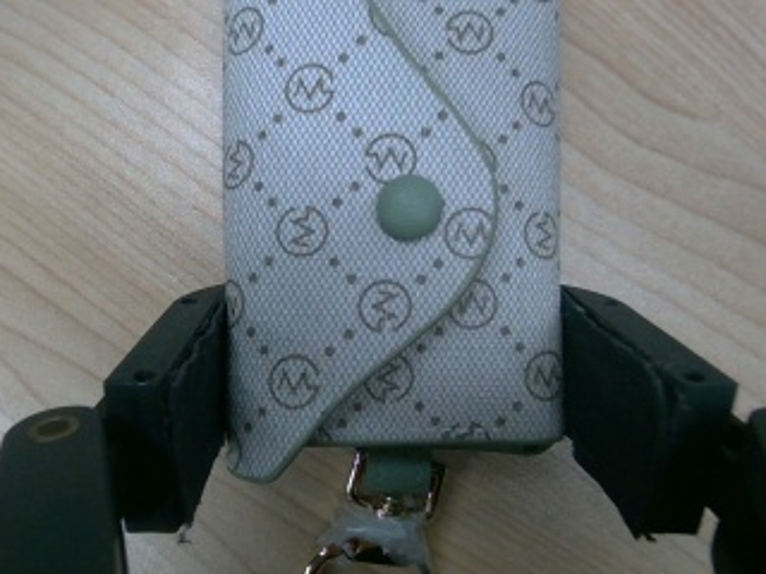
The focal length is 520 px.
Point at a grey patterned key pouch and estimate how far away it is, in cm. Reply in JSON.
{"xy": [393, 226], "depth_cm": 7.3}
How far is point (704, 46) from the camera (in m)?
0.114
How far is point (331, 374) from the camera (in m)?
0.076
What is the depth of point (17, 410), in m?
0.110
